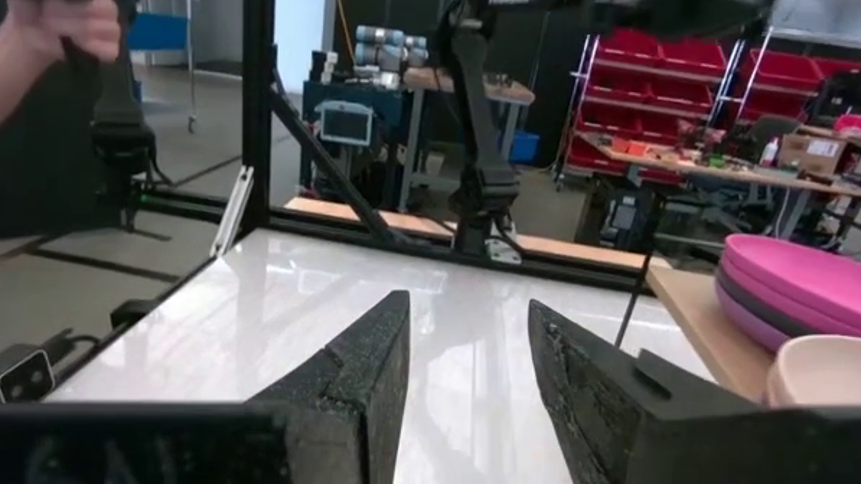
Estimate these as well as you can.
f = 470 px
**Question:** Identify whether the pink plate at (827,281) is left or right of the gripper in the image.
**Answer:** right

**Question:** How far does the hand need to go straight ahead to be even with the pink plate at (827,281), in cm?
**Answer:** 19

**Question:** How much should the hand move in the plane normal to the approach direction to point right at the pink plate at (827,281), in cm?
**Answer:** right by 28, down by 9

